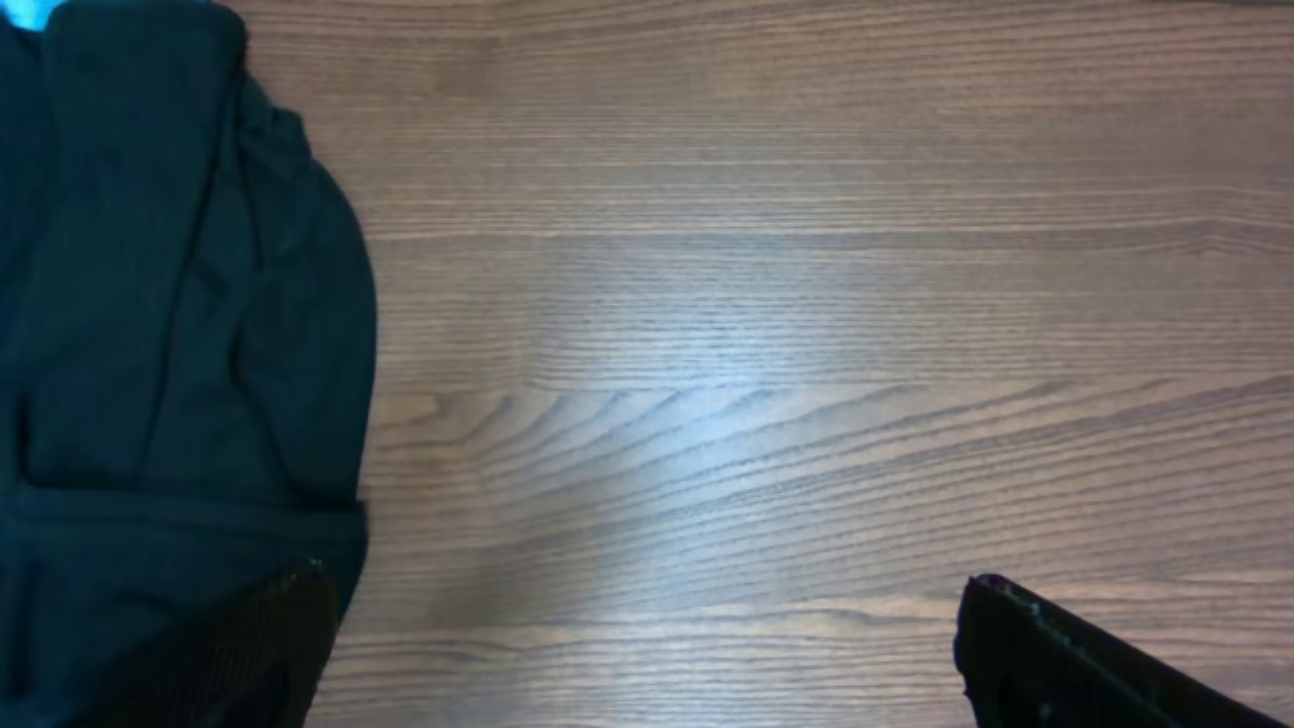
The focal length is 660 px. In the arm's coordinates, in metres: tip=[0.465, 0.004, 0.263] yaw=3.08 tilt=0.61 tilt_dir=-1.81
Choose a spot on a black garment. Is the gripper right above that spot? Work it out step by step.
Black garment: pixel (191, 312)
Spot straight below the gripper: (586, 494)
Gap right in the picture ≈ -0.194 m
Gap up in the picture ≈ 0.086 m
Picture right, in the arm's axes = (cos(yaw), sin(yaw)) = (cos(3.08), sin(3.08)) = (-0.998, 0.062)
Picture up, in the arm's axes = (-sin(yaw), cos(yaw)) = (-0.062, -0.998)
Move = gap right × picture right + gap up × picture up = -0.194 × (-0.998, 0.062) + 0.086 × (-0.062, -0.998) = (0.188, -0.098) m
Goal = tip + move = (0.465, 0.004) + (0.188, -0.098) = (0.653, -0.094) m
Distance to move = √(0.188² + (-0.098)²) = 0.212 m
Lined up (within 0.02 m)? 0.212 ≥ 0.02, so no
